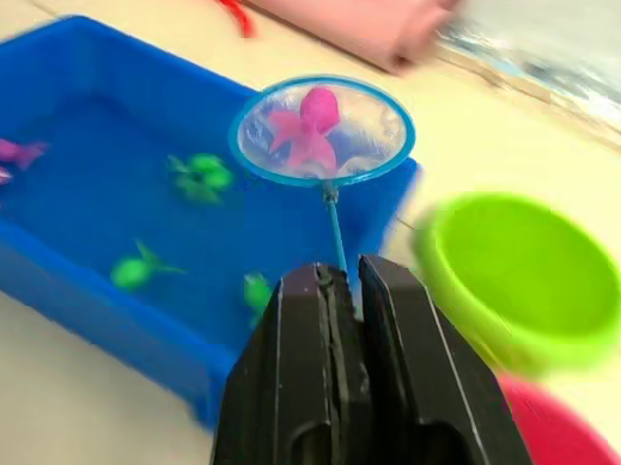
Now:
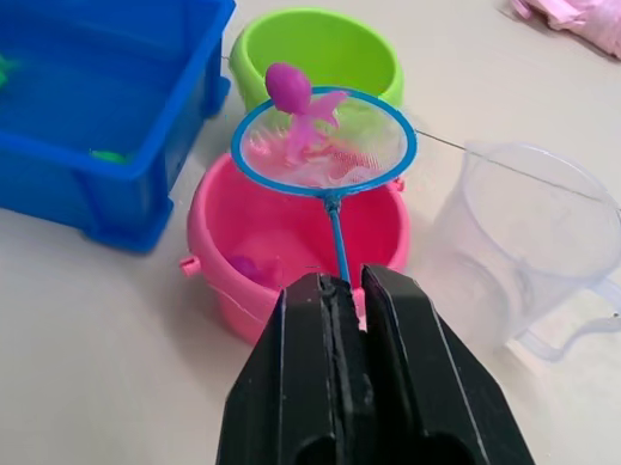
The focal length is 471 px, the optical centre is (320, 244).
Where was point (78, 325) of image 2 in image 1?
out of view
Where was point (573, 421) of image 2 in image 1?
out of view
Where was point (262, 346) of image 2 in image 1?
on the gripper
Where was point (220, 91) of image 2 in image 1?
hidden
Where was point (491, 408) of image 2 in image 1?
on the gripper
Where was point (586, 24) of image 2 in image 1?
out of view
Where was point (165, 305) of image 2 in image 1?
out of view
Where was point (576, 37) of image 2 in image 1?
out of view
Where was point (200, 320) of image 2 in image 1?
out of view
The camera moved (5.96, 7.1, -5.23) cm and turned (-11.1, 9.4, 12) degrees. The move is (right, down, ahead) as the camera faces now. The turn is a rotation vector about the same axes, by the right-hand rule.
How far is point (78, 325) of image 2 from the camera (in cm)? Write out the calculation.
Same point in image 1: out of view, so can't triangulate
Estimated depth ≈ 26.3 cm
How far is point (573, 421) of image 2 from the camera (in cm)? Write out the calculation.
Same point in image 1: out of view, so can't triangulate
Estimated depth ≈ 27.8 cm
